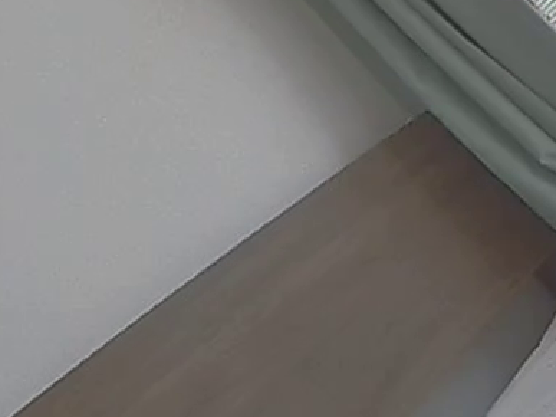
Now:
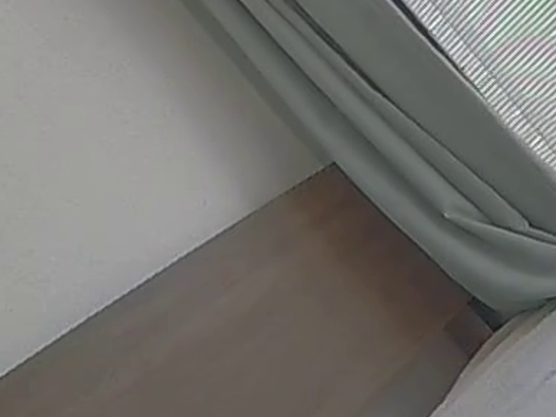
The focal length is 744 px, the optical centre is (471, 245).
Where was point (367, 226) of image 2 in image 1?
[460, 173]
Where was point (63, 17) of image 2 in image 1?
out of view
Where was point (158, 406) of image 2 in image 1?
[275, 351]
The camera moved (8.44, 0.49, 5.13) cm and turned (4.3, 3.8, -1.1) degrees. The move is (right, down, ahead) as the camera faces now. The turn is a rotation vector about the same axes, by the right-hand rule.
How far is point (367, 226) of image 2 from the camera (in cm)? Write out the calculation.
Match in image 1: (460, 173)
Lens distortion: small
With the camera's turn undone = (460, 173) rotated by (-4.3, -3.8, 1.1) degrees = (412, 228)
Shift in x = 412 - 367 = 45 px
Pixels from centre = 412 - 471 = -59 px
Depth = (focal length * move right - pixels from centre * move ahead) / shift = (744 * 8.44 - (-59) * 5.13) / 45 = (6279.36 - (-302.67)) / 45 = 6582.03 / 45 = 146.3 cm
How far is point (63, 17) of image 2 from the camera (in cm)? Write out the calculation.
Match in image 1: out of view, so can't triangulate
Estimated depth: about 130.6 cm
